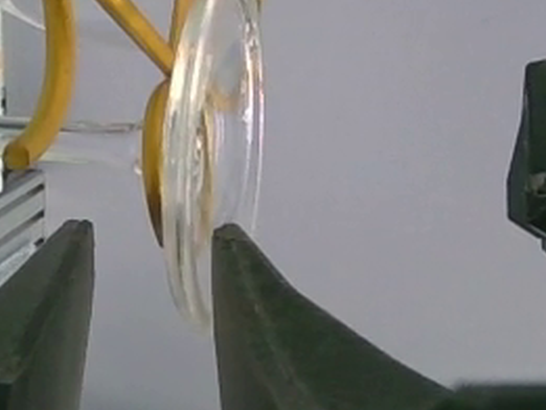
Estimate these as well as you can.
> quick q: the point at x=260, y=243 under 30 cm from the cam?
no
